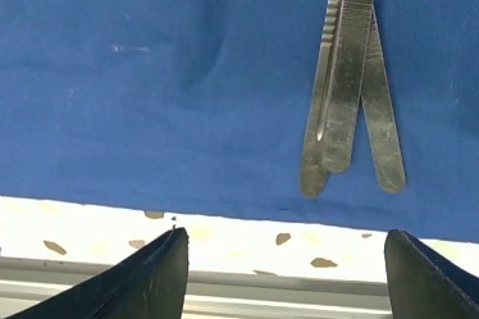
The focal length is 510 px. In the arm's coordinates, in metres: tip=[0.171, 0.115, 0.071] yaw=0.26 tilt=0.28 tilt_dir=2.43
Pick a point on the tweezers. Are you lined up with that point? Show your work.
Tweezers: pixel (350, 76)
Spot straight below the gripper: (311, 136)
Error right in the picture ≈ 0.014 m
Error up in the picture ≈ 0.028 m
Picture right, in the arm's axes = (cos(yaw), sin(yaw)) = (cos(0.26), sin(0.26)) = (0.966, 0.257)
Picture up, in the arm's axes = (-sin(yaw), cos(yaw)) = (-0.257, 0.966)
Move = error right × picture right + error up × picture up = 0.014 × (0.966, 0.257) + 0.028 × (-0.257, 0.966) = (0.006, 0.031) m
Target = tip + move = (0.171, 0.115) + (0.006, 0.031) = (0.177, 0.146) m
Length of the move = √(0.006² + 0.031²) = 0.032 m
Lined up (within 0.02 m)? 0.032 ≥ 0.02, so no
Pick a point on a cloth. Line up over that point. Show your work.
Cloth: pixel (105, 26)
Spot straight below the gripper: (311, 136)
Error right in the picture ≈ -0.073 m
Error up in the picture ≈ 0.042 m
Picture right, in the arm's axes = (cos(yaw), sin(yaw)) = (cos(0.26), sin(0.26)) = (0.966, 0.257)
Picture up, in the arm's axes = (-sin(yaw), cos(yaw)) = (-0.257, 0.966)
Move = error right × picture right + error up × picture up = -0.073 × (0.966, 0.257) + 0.042 × (-0.257, 0.966) = (-0.081, 0.022) m
Target = tip + move = (0.171, 0.115) + (-0.081, 0.022) = (0.090, 0.137) m
Length of the move = √((-0.081)² + 0.022²) = 0.084 m
Lined up to begin with (within 0.02 m)? 0.084 ≥ 0.02, so no
